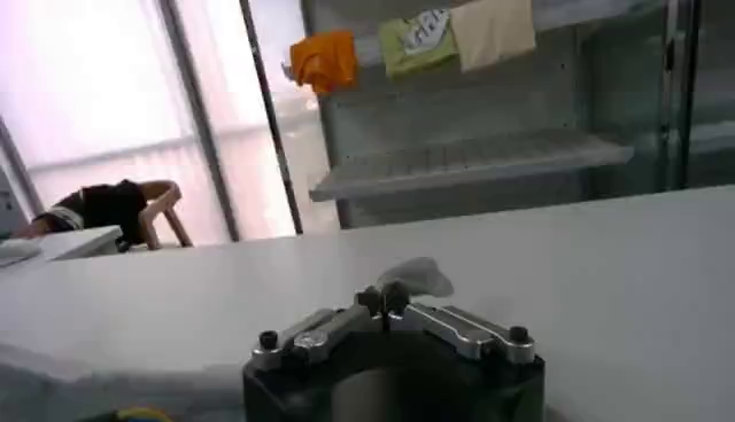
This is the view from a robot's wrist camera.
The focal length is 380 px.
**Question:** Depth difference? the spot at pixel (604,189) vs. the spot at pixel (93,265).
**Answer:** approximately 0.57 meters

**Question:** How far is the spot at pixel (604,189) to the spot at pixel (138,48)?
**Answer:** approximately 2.08 meters

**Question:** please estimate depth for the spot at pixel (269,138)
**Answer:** approximately 1.79 meters

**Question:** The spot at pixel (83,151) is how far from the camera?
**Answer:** approximately 2.05 meters

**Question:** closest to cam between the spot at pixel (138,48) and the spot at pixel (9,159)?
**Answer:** the spot at pixel (138,48)

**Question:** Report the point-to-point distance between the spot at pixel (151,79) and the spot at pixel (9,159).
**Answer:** approximately 1.04 meters

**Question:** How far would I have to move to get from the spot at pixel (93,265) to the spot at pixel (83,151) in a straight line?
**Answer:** approximately 1.81 meters

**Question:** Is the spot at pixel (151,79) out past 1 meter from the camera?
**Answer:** yep

